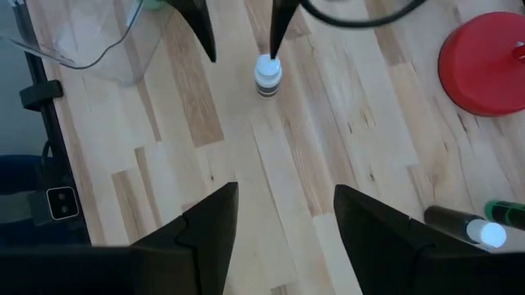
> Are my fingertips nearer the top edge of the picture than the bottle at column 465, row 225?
yes
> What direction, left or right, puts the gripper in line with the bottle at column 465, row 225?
right
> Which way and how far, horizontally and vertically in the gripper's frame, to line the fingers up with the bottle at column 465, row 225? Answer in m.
0.226 right, 0.138 down
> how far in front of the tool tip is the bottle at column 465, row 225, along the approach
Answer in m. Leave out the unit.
0.163
